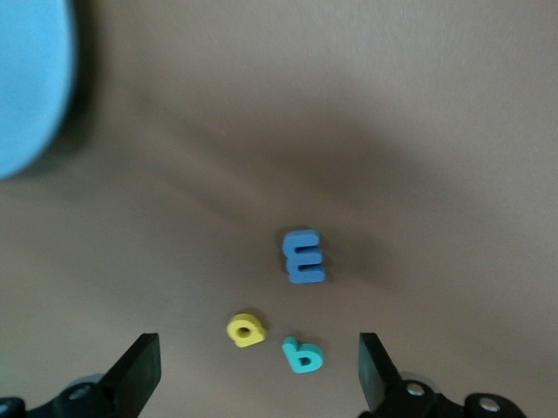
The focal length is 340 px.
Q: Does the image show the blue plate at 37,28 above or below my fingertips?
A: Above.
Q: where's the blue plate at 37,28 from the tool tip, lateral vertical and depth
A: 0.122 m to the left / 0.160 m up / 0.032 m forward.
